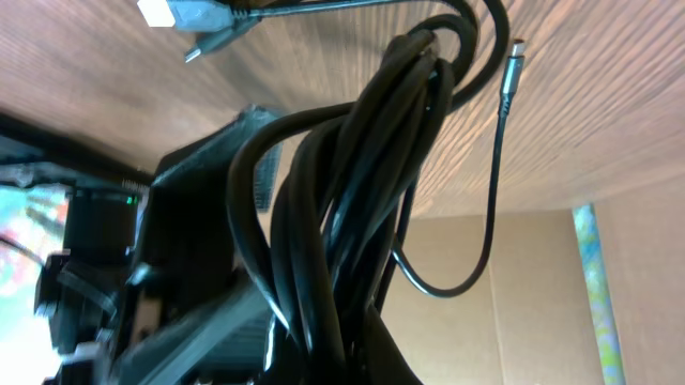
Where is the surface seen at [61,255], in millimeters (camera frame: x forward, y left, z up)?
(314, 258, -57)

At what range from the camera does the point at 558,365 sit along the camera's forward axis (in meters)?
0.764

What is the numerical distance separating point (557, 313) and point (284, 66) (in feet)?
2.796

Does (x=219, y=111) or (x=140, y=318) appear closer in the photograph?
(x=140, y=318)

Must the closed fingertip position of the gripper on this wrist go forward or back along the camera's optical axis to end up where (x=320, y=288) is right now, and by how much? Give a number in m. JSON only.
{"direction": "back", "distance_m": 0.026}

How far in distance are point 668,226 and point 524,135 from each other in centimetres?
45.9

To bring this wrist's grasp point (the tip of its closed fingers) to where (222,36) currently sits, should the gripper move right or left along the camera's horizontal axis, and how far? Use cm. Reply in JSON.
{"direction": "left", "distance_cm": 6.2}

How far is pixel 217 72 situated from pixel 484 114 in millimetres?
209

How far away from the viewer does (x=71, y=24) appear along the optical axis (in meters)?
0.170

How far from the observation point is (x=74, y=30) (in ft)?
0.572

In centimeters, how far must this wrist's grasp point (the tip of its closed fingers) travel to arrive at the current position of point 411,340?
81.3

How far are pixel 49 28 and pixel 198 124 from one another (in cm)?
12.2

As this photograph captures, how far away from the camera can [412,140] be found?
0.090 meters

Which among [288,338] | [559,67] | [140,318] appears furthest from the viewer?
[559,67]

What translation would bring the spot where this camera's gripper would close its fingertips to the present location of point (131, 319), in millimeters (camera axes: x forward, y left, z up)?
(61, 95, -23)

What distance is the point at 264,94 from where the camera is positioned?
245 mm

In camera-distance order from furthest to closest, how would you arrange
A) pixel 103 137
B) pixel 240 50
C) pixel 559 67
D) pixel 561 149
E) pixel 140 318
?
pixel 561 149, pixel 103 137, pixel 559 67, pixel 240 50, pixel 140 318

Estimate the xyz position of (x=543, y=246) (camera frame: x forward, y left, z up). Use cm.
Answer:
(82.1, -47.4, -12.7)

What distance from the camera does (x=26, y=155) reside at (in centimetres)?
27.4

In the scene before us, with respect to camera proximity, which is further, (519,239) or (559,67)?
(519,239)

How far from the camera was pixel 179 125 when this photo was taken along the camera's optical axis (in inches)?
11.37

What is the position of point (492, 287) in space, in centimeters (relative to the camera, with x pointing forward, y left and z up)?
(81.9, -35.2, -22.2)

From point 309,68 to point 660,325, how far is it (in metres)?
0.775

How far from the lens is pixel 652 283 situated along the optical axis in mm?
624

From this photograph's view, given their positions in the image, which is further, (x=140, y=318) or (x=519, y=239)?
(x=519, y=239)

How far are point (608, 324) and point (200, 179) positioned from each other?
90.6 centimetres

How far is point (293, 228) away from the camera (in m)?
0.073
